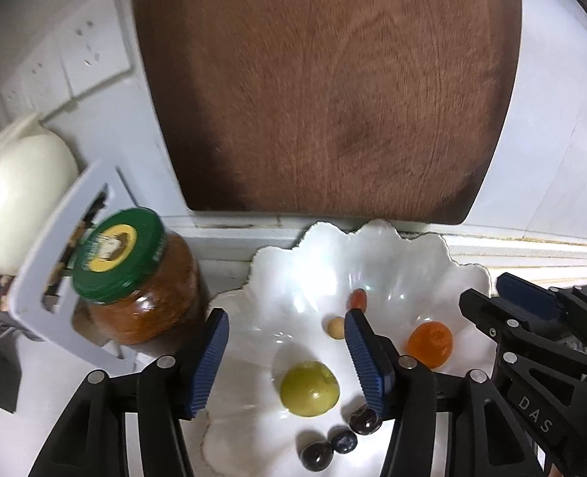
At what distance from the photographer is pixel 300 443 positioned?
0.16m

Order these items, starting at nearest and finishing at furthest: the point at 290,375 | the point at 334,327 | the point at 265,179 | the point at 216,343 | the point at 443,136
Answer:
the point at 216,343 → the point at 443,136 → the point at 290,375 → the point at 265,179 → the point at 334,327

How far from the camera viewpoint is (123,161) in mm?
221

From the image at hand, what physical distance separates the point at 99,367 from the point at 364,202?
0.905ft

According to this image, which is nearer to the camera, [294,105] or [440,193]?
[294,105]

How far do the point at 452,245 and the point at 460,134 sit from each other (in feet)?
0.51

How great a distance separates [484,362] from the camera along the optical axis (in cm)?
16.9

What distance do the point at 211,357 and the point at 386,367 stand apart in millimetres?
62

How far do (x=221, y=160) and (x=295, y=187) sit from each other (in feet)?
0.21

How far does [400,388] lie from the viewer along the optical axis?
0.203 feet

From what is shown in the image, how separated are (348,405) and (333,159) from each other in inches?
8.07

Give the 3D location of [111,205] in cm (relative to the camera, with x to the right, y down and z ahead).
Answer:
(-18.3, -3.5, 20.8)

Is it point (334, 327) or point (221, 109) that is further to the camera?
point (334, 327)

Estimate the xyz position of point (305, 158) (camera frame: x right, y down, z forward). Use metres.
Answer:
(0.009, -0.059, 0.180)

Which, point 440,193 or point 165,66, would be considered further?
point 440,193

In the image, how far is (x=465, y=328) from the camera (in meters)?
0.20

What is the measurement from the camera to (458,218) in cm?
19.7

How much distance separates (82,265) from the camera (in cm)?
13.0

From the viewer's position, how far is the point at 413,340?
196mm

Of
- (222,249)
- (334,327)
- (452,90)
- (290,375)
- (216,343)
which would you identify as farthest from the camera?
(222,249)

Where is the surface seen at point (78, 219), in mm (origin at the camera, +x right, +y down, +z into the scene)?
(-183, -19, 158)

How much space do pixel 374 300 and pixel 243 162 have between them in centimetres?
18.4

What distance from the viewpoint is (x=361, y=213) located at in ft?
0.69
